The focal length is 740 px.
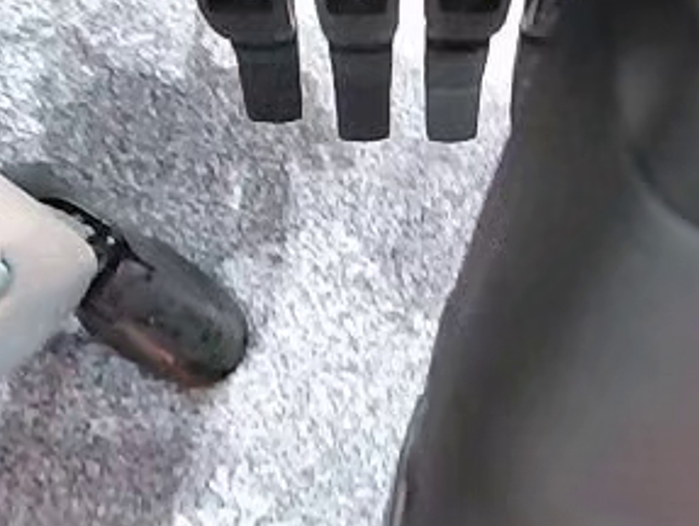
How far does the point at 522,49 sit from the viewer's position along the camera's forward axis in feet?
0.543

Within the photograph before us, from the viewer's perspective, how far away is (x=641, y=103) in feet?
0.174

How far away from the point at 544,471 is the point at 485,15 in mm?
77

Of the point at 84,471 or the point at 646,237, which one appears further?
the point at 84,471

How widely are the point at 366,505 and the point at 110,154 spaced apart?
290 millimetres

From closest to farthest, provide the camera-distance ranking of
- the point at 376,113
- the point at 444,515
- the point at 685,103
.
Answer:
the point at 685,103, the point at 444,515, the point at 376,113

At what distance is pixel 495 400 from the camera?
75 millimetres

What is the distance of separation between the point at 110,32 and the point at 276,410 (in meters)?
0.272

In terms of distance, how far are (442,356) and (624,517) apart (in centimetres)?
2.5

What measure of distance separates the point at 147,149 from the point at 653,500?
451 millimetres

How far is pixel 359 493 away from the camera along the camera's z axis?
0.524 meters

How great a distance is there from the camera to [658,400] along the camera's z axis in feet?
0.220

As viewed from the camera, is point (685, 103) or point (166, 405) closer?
point (685, 103)

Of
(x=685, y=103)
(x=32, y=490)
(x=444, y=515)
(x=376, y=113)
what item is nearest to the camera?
(x=685, y=103)

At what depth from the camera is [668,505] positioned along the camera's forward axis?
0.074 meters

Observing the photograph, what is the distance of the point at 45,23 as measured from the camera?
467mm

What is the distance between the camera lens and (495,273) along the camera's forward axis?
73 millimetres

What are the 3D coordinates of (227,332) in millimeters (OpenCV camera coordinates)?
(-77, 43, 482)

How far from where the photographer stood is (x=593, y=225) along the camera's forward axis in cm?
6.0

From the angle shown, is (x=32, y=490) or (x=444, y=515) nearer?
(x=444, y=515)

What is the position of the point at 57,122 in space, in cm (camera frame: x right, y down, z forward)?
(-18.5, -9.0, 47.0)

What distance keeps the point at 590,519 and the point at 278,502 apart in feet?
1.507

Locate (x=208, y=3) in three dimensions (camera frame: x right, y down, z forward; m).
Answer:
(-0.022, -0.040, 0.111)
